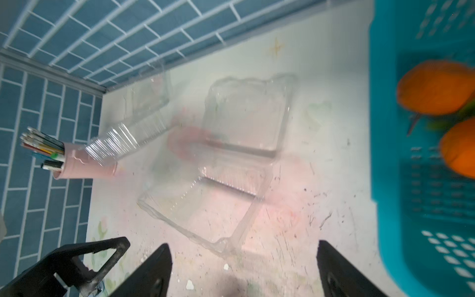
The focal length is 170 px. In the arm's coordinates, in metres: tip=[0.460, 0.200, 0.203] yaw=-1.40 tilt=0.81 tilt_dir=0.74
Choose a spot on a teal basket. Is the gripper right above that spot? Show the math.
Teal basket: at (411, 206)
Where the gripper would land: (300, 211)
Gap right in the image ≈ 0.127 m
Gap up in the image ≈ 0.015 m
Image right, in the arm's axes = (cos(yaw), sin(yaw)) = (cos(-1.40), sin(-1.40)) = (0.170, -0.985)
Image up, in the arm's axes = (-sin(yaw), cos(yaw)) = (0.985, 0.170)
Move = gap right × image right + gap up × image up = 0.127 × (0.170, -0.985) + 0.015 × (0.985, 0.170) = (0.036, -0.123) m
New position = tip + move = (0.460, 0.200) + (0.036, -0.123) = (0.496, 0.077) m
Length of the move = √(0.036² + (-0.123)²) = 0.128 m
Lined up (within 0.02 m)? 0.128 ≥ 0.02, so no
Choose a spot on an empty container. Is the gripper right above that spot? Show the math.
Empty container: at (231, 154)
Where the gripper would land: (300, 211)
Gap right in the image ≈ -0.123 m
Gap up in the image ≈ 0.094 m
Image right, in the arm's axes = (cos(yaw), sin(yaw)) = (cos(-1.40), sin(-1.40)) = (0.170, -0.985)
Image up, in the arm's axes = (-sin(yaw), cos(yaw)) = (0.985, 0.170)
Move = gap right × image right + gap up × image up = -0.123 × (0.170, -0.985) + 0.094 × (0.985, 0.170) = (0.072, 0.137) m
New position = tip + move = (0.460, 0.200) + (0.072, 0.137) = (0.532, 0.337) m
Length of the move = √(0.072² + 0.137²) = 0.155 m
Lined up (within 0.02 m)? 0.155 ≥ 0.02, so no
